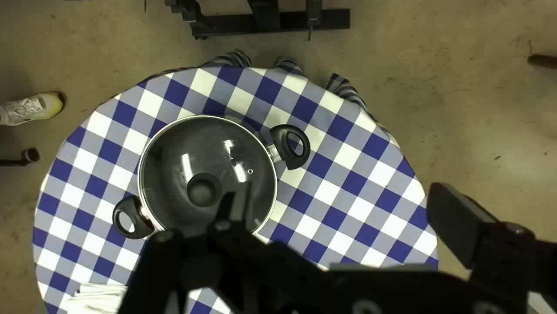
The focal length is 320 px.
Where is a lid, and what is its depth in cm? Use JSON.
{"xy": [206, 155], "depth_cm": 64.2}
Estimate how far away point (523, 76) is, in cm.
133.9
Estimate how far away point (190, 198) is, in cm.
51.0
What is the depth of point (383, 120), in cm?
139.5
